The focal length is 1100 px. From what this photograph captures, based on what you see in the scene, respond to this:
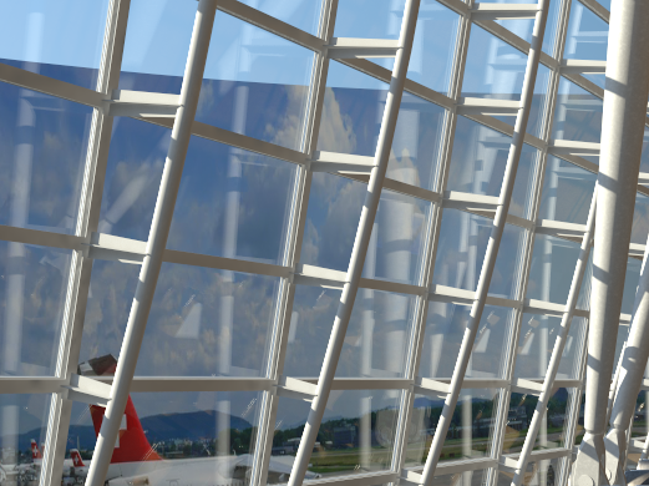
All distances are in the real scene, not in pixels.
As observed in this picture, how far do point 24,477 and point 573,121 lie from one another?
1035 cm

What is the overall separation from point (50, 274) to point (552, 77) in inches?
355

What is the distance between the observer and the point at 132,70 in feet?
29.2

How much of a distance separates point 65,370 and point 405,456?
18.2 ft

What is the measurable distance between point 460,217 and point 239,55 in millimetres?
4623

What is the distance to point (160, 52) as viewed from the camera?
9.12 metres

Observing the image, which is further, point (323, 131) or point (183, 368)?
point (323, 131)

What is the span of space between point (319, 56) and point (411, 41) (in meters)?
1.02

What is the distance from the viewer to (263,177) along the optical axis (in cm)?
1039

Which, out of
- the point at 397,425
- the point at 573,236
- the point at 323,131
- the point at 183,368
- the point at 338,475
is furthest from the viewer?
the point at 573,236

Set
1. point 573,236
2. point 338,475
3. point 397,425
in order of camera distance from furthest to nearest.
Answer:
1. point 573,236
2. point 397,425
3. point 338,475

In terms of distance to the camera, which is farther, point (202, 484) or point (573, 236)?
point (573, 236)

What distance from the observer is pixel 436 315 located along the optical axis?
1341 cm

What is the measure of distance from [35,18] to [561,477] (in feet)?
40.1

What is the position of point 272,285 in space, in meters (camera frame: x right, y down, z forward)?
(-0.51, 0.42, 10.67)

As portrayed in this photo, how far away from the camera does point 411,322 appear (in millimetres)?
12933

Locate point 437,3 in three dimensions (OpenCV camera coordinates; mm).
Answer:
(1291, -2716, 12607)

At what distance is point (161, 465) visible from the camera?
9.65 metres

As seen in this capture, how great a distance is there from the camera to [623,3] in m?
13.0

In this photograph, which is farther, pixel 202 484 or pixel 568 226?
pixel 568 226

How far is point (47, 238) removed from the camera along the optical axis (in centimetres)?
826

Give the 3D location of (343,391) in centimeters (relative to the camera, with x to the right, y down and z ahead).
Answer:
(21, 163, 1190)

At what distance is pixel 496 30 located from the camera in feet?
44.8
